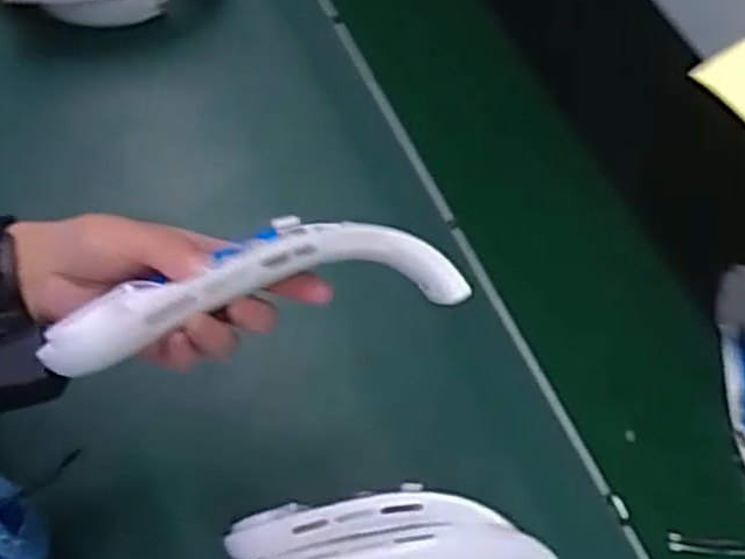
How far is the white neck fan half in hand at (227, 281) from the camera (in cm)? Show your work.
Edge pixels: (38, 352), (460, 270)
True span ≈ 20.1 cm
Apparent span = √((460 − 38)² + (352 − 270)²) = 430 px
Focal length ≈ 860 px
Depth = focal length × true span ÷ apparent span = 860 × 20.1 ÷ 430 = 40.2 cm
